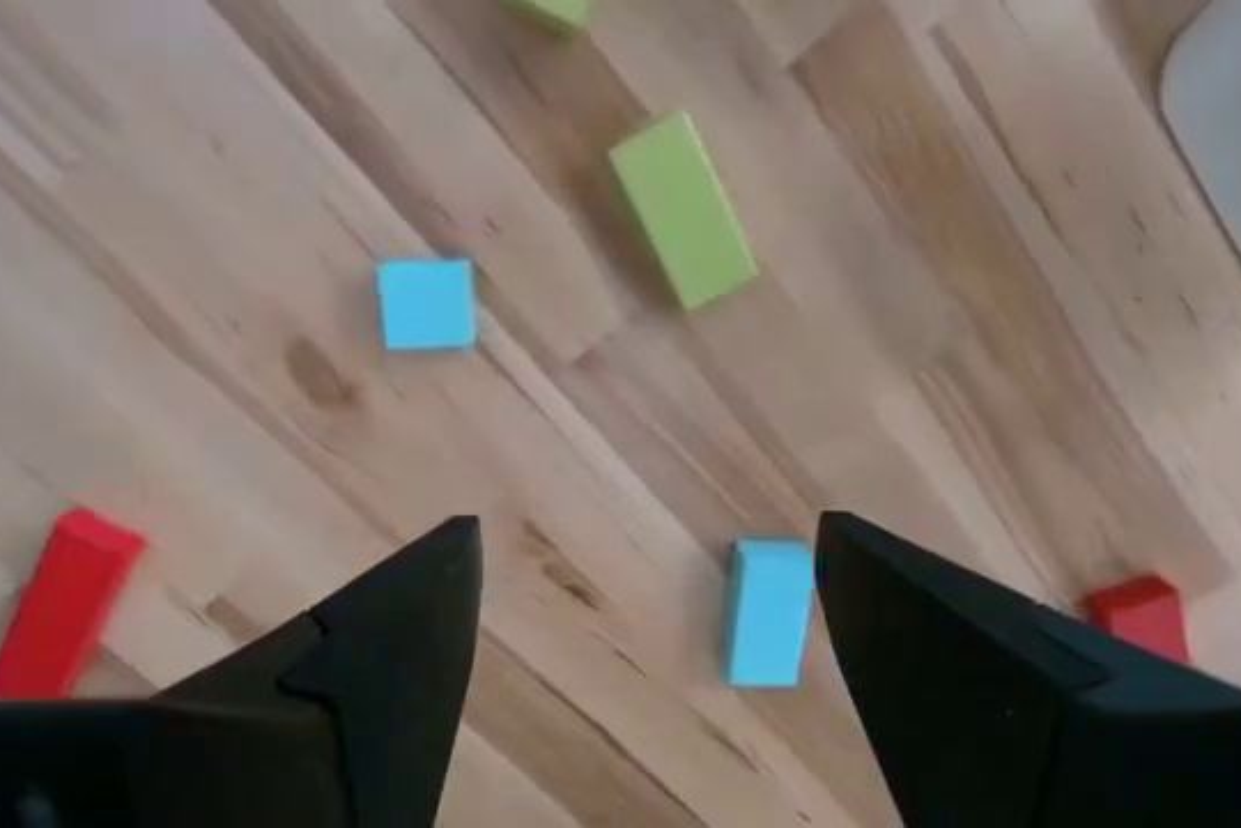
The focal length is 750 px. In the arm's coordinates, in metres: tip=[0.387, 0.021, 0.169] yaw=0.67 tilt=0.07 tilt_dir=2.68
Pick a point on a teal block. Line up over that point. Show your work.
Teal block: pixel (773, 583)
Spot straight below the gripper: (630, 329)
Gap right in the image ≈ 0.059 m
Gap up in the image ≈ -0.100 m
Image right, in the arm's axes = (cos(yaw), sin(yaw)) = (cos(0.67), sin(0.67)) = (0.784, 0.621)
Image up, in the arm's axes = (-sin(yaw), cos(yaw)) = (-0.621, 0.784)
Move = gap right * image right + gap up * image up = 0.059 * (0.784, 0.621) + (-0.100) * (-0.621, 0.784) = (0.108, -0.042) m
Target = tip + move = (0.387, 0.021) + (0.108, -0.042) = (0.495, -0.021) m
Distance to move = sqrt(0.108^2 + (-0.042)^2) = 0.116 m
Lined up before moving (within 0.02 m)? 0.116 >= 0.02, so no
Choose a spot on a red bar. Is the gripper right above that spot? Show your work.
Red bar: pixel (90, 555)
Spot straight below the gripper: (630, 329)
Gap right in the image ≈ -0.205 m
Gap up in the image ≈ -0.084 m
Image right, in the arm's axes = (cos(yaw), sin(yaw)) = (cos(0.67), sin(0.67)) = (0.784, 0.621)
Image up, in the arm's axes = (-sin(yaw), cos(yaw)) = (-0.621, 0.784)
Move = gap right * image right + gap up * image up = -0.205 * (0.784, 0.621) + (-0.084) * (-0.621, 0.784) = (-0.109, -0.193) m
Target = tip + move = (0.387, 0.021) + (-0.109, -0.193) = (0.278, -0.172) m
Distance to move = sqrt((-0.109)^2 + (-0.193)^2) = 0.222 m
Lined up (within 0.02 m)? 0.222 >= 0.02, so no
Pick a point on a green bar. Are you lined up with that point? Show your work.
Green bar: pixel (660, 162)
Spot straight below the gripper: (630, 329)
Gap right in the image ≈ 0.010 m
Gap up in the image ≈ 0.059 m
Image right, in the arm's axes = (cos(yaw), sin(yaw)) = (cos(0.67), sin(0.67)) = (0.784, 0.621)
Image up, in the arm's axes = (-sin(yaw), cos(yaw)) = (-0.621, 0.784)
Move = gap right * image right + gap up * image up = 0.010 * (0.784, 0.621) + 0.059 * (-0.621, 0.784) = (-0.029, 0.052) m
Target = tip + move = (0.387, 0.021) + (-0.029, 0.052) = (0.358, 0.073) m
Distance to move = sqrt((-0.029)^2 + 0.052^2) = 0.060 m
Lined up (within 0.02 m)? 0.060 >= 0.02, so no
